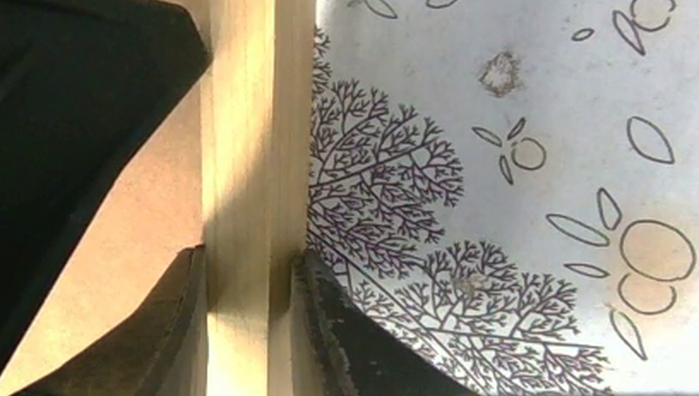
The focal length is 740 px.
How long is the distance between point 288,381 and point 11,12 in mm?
89

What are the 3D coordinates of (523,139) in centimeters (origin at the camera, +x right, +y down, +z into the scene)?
(2.8, -1.0, 12.6)

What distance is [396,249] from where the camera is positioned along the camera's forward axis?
143 millimetres

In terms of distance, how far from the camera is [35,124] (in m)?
0.096

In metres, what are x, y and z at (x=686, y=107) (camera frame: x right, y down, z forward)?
(0.049, -0.013, 0.115)

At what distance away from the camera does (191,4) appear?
0.441 feet

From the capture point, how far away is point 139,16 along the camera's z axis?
0.108 meters

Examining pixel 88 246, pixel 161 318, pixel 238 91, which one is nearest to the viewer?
pixel 161 318

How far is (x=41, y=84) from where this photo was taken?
9.5cm

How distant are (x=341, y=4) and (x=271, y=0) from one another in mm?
16

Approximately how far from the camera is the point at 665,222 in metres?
0.121

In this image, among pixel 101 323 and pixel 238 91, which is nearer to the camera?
pixel 238 91

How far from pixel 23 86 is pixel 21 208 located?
0.66 inches

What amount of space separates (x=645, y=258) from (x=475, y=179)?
29 mm

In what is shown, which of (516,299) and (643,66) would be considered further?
(516,299)

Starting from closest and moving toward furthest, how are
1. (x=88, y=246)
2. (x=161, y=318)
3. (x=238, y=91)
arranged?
(x=161, y=318), (x=238, y=91), (x=88, y=246)

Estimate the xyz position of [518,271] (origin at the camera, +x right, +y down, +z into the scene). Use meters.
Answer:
(0.029, 0.013, 0.134)

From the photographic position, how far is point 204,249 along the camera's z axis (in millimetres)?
137

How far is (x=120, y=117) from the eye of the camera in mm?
109

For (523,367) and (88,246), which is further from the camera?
(88,246)

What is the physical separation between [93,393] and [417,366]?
37 mm

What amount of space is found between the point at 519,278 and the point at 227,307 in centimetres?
5.3

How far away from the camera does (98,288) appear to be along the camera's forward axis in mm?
171
